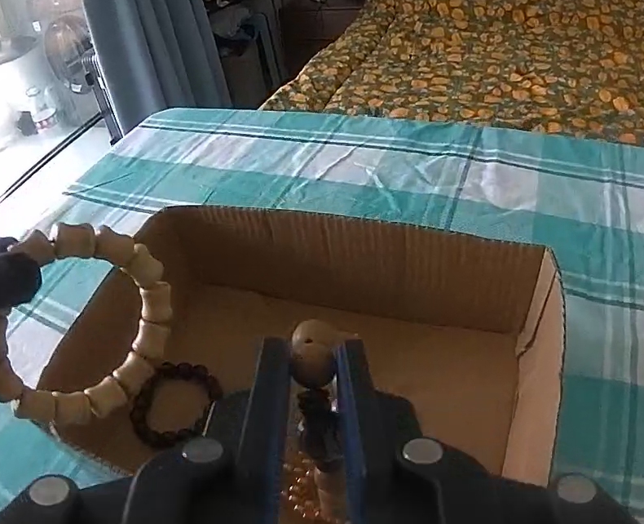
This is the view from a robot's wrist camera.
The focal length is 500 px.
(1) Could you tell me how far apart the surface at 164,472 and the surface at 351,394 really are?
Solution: Roughly 0.042 m in a straight line.
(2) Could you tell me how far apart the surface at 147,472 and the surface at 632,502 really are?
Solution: Roughly 0.304 m in a straight line.
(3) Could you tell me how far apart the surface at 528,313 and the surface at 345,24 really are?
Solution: Roughly 2.134 m in a straight line.
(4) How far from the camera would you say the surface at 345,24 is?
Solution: Maybe 2.136 m.
